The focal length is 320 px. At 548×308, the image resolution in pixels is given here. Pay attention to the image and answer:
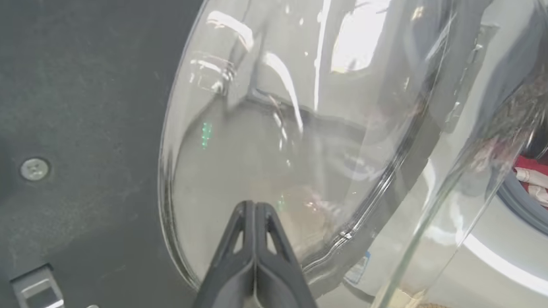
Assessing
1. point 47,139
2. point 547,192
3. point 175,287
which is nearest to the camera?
point 47,139

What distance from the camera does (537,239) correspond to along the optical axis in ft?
1.45

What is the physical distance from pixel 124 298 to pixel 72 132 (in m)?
0.09

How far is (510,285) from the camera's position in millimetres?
481

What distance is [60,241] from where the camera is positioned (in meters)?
0.11

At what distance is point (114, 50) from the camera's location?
0.10 meters

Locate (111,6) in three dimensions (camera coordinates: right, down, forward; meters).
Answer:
(-0.049, -0.044, 0.097)

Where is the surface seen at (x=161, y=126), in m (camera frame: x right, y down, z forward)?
(-0.043, -0.010, 0.123)

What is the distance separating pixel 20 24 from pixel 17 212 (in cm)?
5.8

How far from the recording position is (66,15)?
0.09 metres

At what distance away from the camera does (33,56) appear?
0.289 ft

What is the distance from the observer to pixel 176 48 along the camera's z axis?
4.51 inches

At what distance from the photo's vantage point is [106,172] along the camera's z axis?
0.377 ft

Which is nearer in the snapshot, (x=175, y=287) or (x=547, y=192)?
(x=175, y=287)

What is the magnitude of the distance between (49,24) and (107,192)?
5.9cm

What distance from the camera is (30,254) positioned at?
10.6 centimetres

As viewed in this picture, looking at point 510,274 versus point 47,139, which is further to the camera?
point 510,274

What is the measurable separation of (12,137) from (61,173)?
0.02 m

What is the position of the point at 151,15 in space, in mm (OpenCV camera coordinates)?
(-40, -45, 106)

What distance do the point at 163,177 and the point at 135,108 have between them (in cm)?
3.2

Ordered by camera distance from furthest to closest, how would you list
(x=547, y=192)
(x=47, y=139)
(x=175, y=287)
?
(x=547, y=192), (x=175, y=287), (x=47, y=139)

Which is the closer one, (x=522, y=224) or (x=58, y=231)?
(x=58, y=231)

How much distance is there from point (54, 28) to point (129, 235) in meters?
0.08
